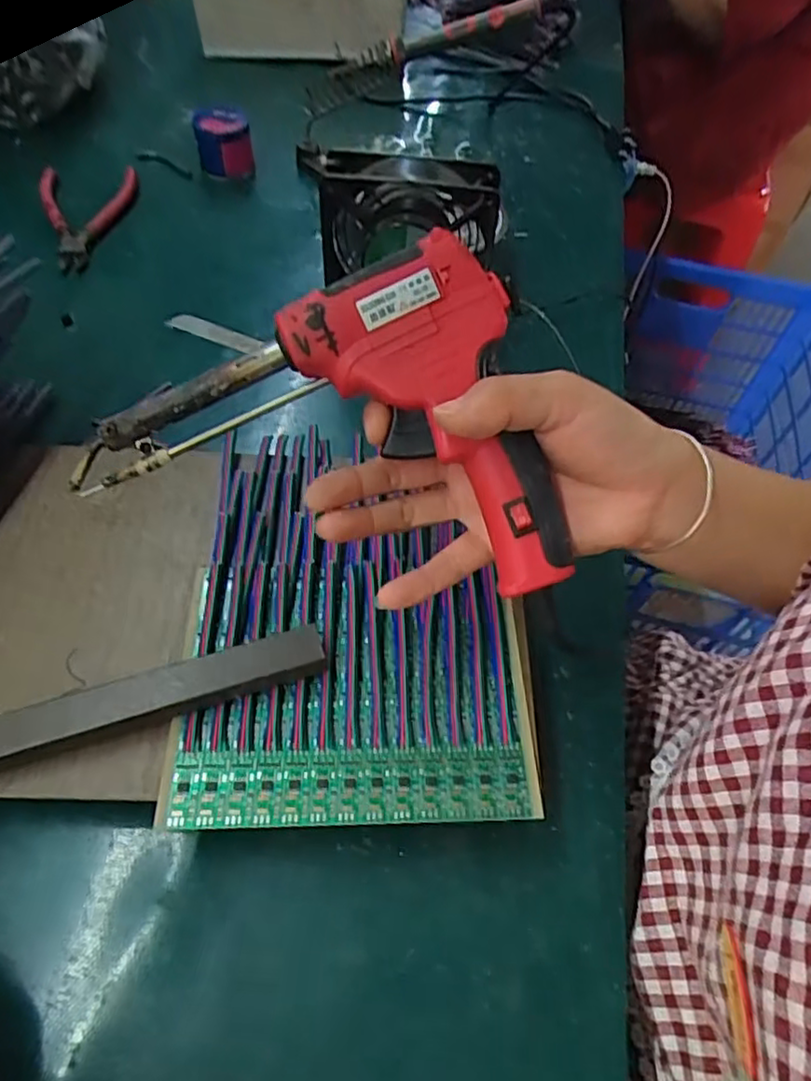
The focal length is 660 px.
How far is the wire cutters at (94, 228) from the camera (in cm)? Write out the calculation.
Edges: (132, 167), (64, 273)
True span ≈ 11.3 cm
Apparent span = √((132 - 64)² + (273 - 167)²) = 126 px
Distance = focal length · true span / apparent span = 660 · 11.3 / 126 = 59.2 cm
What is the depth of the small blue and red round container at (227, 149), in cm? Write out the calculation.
Edges: (223, 108), (223, 180)
True span ≈ 6.8 cm
Apparent span = 180 - 108 = 72 px
Distance = focal length · true span / apparent span = 660 · 6.8 / 72 = 62.3 cm
